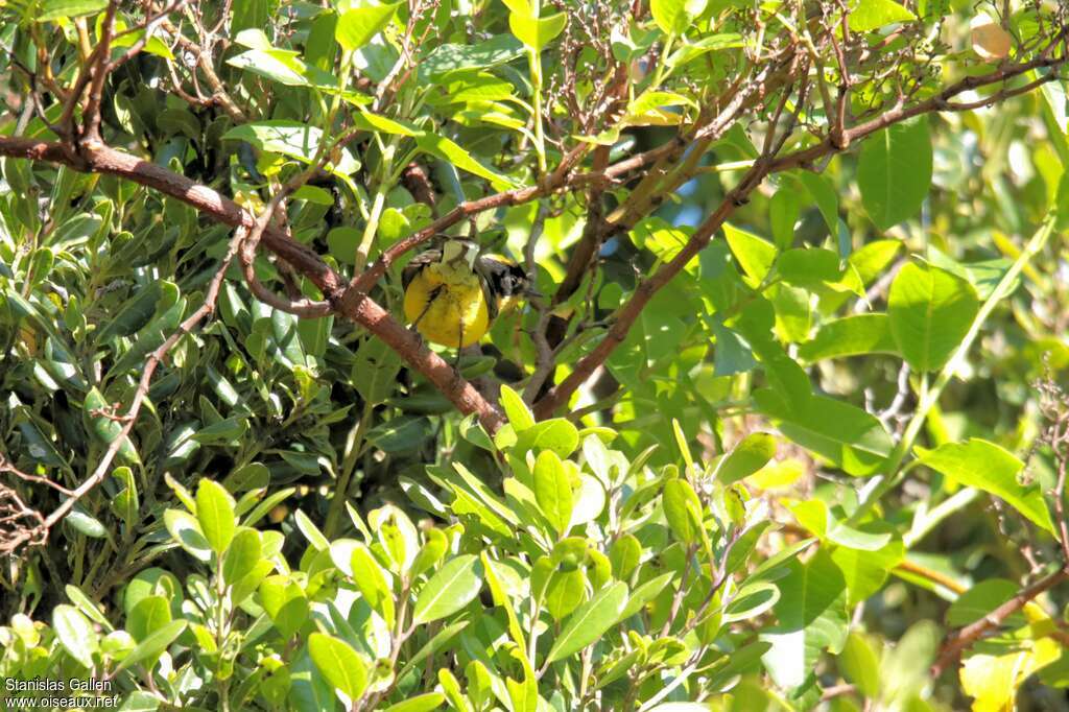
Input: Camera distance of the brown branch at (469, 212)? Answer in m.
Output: About 0.837 metres
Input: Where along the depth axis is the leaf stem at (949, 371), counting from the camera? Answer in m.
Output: About 0.977 metres
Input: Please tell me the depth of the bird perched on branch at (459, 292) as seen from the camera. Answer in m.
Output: About 1.041 metres
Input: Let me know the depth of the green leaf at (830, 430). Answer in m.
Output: About 0.951 metres
